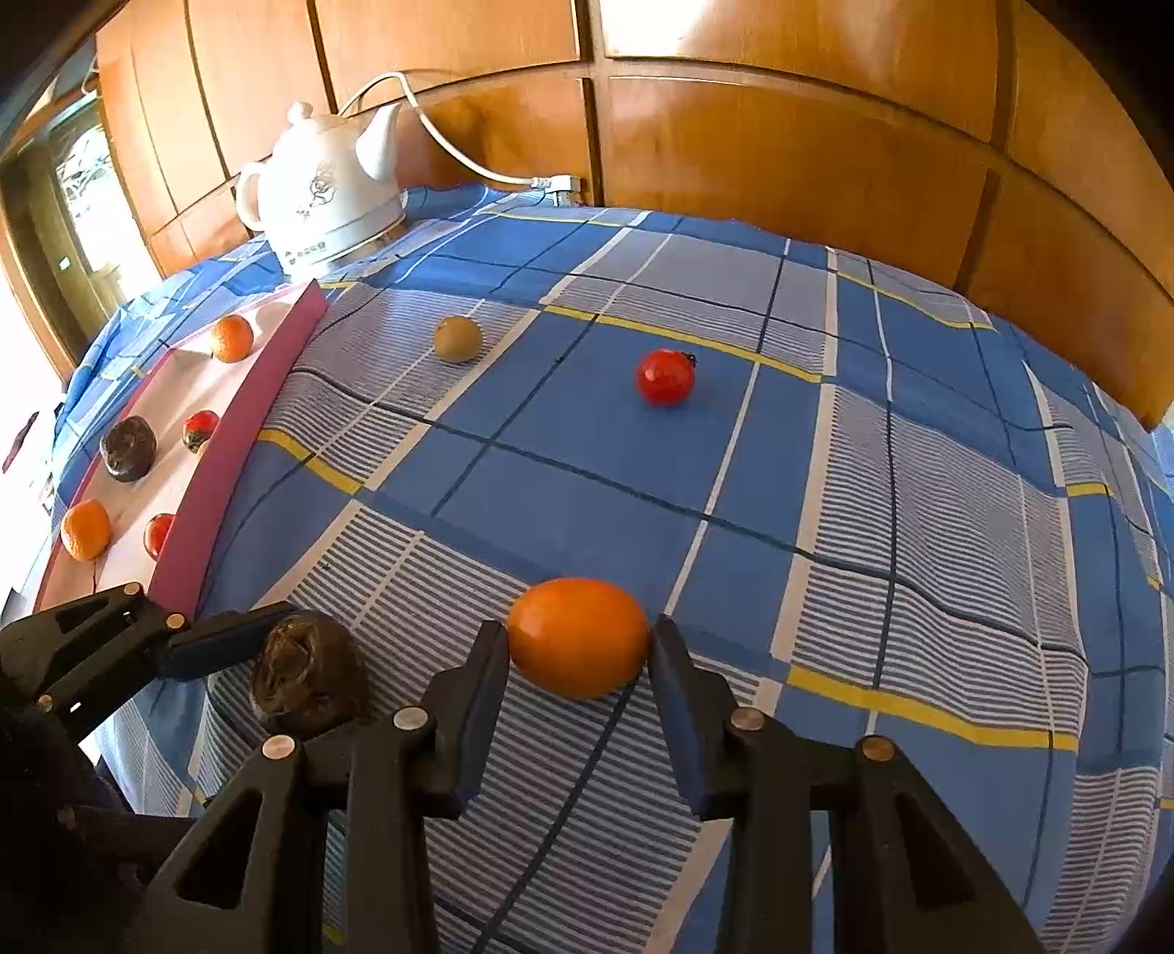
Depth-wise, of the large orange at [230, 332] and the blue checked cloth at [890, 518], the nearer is the blue checked cloth.
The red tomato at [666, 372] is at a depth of 18.7 cm.
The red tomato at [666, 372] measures 2.6 cm across.
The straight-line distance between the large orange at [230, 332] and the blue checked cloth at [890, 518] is 42.5 cm.
